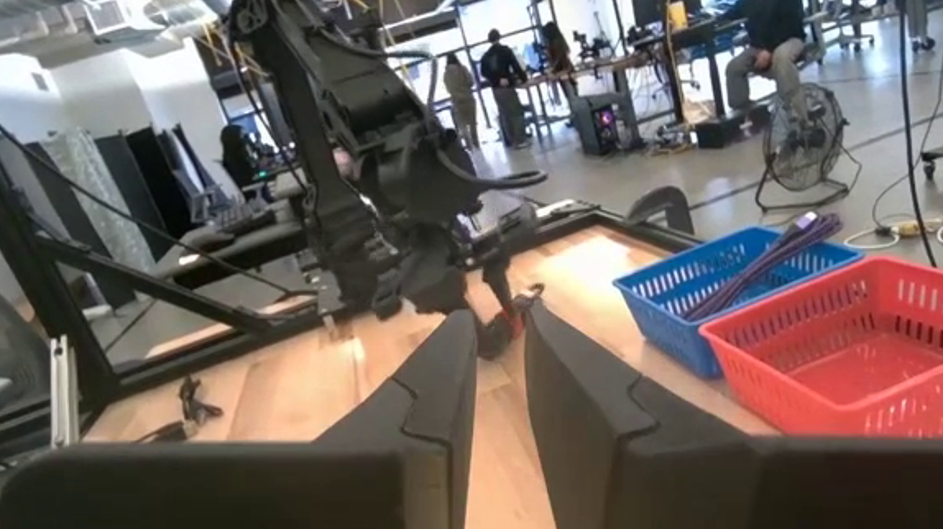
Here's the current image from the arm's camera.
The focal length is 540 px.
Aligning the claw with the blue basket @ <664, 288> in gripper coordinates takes 17.9 cm to the right and 15.0 cm down.
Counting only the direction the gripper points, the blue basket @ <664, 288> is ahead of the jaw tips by 33.4 cm.
